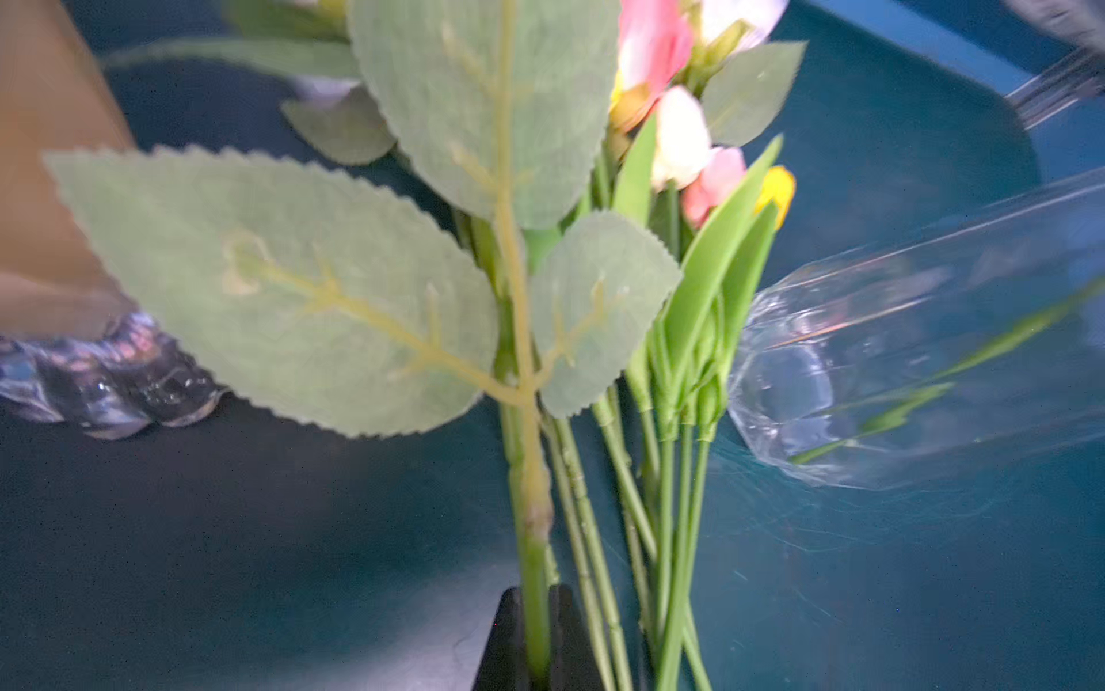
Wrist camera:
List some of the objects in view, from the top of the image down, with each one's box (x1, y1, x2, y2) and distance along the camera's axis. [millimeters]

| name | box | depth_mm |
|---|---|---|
| artificial tulip | [651, 86, 712, 190] | 180 |
| artificial tulip | [681, 147, 746, 229] | 194 |

